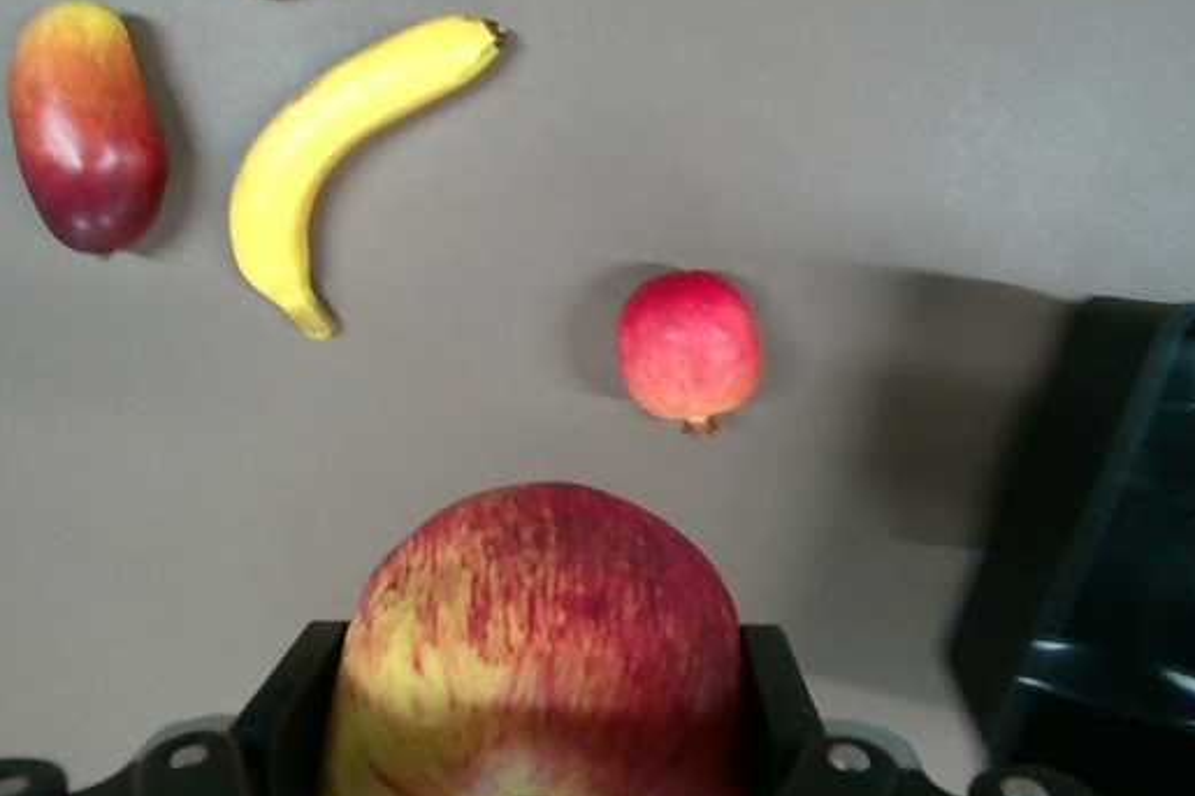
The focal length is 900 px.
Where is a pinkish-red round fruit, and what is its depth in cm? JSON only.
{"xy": [687, 328], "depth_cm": 43.7}
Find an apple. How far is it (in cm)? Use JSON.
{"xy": [537, 706], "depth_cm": 12.7}
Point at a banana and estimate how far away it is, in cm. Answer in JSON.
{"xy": [435, 56], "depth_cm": 43.9}
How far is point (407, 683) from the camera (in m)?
0.13
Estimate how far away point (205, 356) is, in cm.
50.6
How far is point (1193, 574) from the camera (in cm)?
52.7
